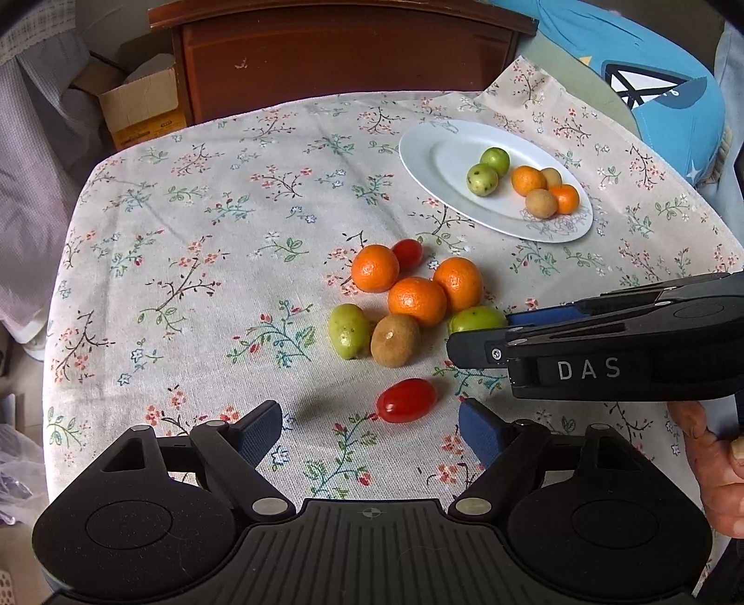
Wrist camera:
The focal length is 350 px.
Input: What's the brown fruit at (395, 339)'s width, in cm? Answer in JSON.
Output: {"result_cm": 2.6}
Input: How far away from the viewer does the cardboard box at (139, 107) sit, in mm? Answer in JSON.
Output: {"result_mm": 350}
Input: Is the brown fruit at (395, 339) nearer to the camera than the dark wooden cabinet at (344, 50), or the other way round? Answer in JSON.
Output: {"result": "brown fruit"}
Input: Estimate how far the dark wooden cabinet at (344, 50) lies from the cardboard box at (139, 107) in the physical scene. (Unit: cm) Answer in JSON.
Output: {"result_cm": 31.1}
